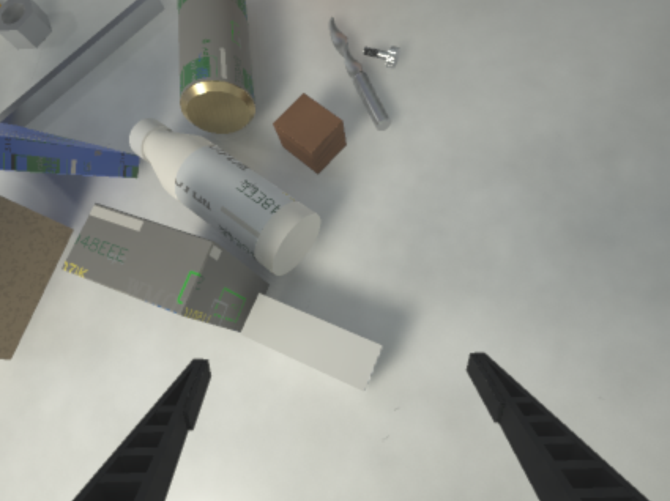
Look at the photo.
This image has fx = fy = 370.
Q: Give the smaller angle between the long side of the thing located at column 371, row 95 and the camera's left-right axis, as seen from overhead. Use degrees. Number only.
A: 68
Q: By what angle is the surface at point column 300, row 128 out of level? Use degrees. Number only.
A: 0
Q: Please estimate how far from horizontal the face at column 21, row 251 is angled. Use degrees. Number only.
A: 90
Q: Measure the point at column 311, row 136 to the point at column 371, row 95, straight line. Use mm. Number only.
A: 61
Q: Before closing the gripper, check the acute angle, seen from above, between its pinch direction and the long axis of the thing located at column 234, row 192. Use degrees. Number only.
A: 40
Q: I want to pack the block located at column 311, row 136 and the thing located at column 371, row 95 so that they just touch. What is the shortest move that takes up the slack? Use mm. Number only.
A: 24
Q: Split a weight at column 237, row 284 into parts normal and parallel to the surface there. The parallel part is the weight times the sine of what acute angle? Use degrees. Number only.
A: 90
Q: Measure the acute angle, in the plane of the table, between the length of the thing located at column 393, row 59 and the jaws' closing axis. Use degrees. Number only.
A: 26
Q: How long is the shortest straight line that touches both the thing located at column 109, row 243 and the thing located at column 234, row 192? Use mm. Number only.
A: 7
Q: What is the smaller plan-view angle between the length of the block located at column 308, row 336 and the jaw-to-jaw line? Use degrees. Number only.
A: 25
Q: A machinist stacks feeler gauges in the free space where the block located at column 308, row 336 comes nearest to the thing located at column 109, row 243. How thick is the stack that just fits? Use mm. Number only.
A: 5
